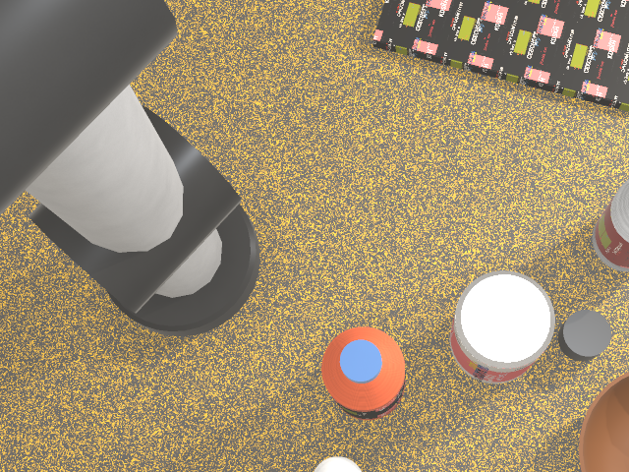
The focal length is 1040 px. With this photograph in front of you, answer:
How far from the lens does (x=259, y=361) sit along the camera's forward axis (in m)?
0.89

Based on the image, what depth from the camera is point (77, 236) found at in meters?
0.70

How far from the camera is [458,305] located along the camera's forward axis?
775 mm

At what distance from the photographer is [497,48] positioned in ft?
3.03

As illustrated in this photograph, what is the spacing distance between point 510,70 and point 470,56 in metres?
0.04

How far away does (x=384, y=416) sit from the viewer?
2.838 feet

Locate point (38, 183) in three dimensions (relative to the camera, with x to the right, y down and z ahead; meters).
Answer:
(-0.133, -0.025, 0.504)

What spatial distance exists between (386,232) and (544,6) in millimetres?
251

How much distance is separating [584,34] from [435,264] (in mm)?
246

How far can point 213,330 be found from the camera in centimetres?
89.6

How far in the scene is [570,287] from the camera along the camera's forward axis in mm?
878

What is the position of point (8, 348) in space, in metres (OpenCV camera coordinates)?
(-0.266, 0.098, 0.908)

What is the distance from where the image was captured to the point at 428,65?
940 mm

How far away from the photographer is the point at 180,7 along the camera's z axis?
3.202 ft

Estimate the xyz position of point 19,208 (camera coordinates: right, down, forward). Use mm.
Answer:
(-266, -24, 939)

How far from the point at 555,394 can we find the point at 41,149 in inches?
22.35

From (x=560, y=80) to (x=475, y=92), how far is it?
0.08 metres
